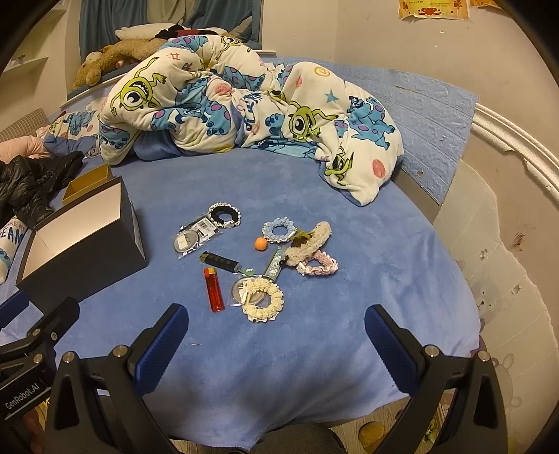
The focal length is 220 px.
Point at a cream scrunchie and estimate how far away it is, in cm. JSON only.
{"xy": [255, 284], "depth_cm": 32.1}
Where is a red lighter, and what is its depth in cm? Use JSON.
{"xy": [214, 292], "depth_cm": 32.5}
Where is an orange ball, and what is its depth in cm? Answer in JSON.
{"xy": [261, 243], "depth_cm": 38.6}
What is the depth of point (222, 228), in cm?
43.8
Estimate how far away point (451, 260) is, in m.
0.368
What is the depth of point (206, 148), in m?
0.713
